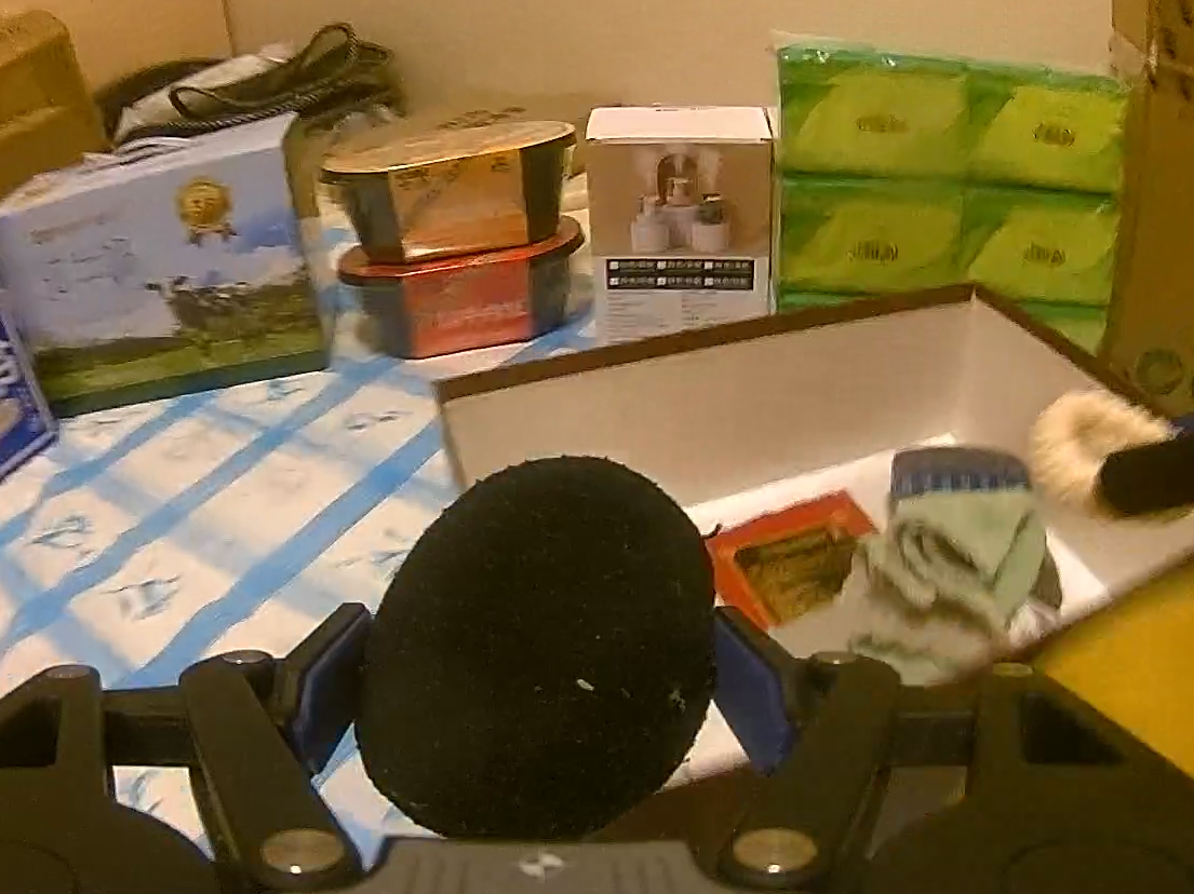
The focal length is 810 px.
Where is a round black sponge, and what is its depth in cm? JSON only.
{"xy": [539, 668], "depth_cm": 12.3}
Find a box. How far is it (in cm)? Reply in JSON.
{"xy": [678, 176], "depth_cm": 54.0}
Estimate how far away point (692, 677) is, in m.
0.128
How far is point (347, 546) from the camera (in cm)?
47.2
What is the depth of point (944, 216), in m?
0.486
